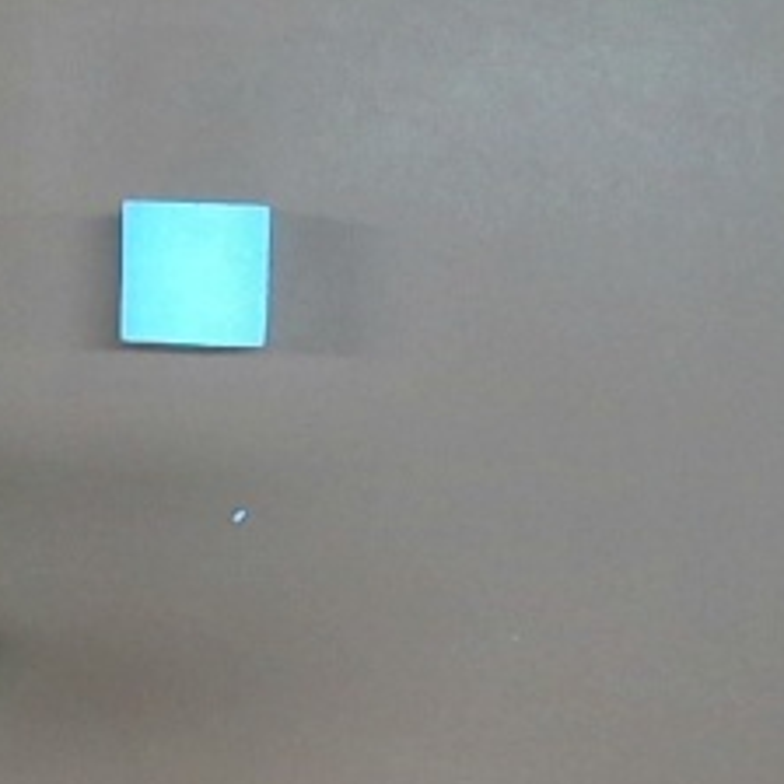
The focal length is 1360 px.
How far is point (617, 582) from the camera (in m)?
0.649
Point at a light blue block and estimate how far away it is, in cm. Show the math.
Location: (197, 257)
Endpoints: (125, 272), (268, 277)
Span in the image = √((268 - 125)² + (277 - 272)²) = 143 px
True span ≈ 6.0 cm
Distance = focal length × true span / span in the image = 1360 × 6.0 / 143 = 57.1 cm
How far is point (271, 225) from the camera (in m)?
0.618
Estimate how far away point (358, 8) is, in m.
0.597
